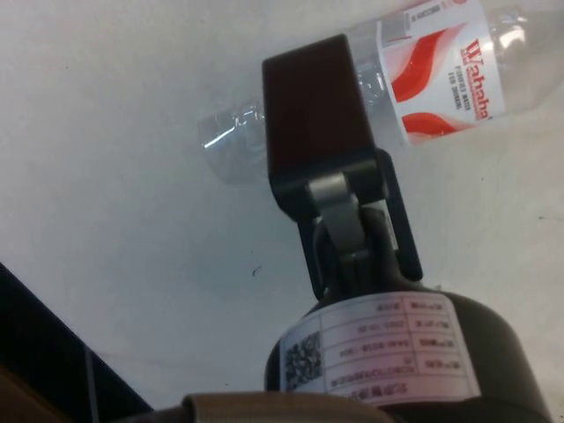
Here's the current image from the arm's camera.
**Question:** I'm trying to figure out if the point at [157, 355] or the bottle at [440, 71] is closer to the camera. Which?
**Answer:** The bottle at [440, 71]

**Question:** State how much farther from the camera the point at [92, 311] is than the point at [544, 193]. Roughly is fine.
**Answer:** About 154 mm

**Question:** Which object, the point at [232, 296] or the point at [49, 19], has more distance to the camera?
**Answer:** The point at [232, 296]

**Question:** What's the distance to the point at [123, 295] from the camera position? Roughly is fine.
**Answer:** About 502 mm

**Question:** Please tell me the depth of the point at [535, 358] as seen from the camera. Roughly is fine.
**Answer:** About 516 mm

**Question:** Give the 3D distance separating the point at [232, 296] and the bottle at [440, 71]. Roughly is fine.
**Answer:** About 303 mm

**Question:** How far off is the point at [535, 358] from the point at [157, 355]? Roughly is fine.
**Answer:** About 381 mm

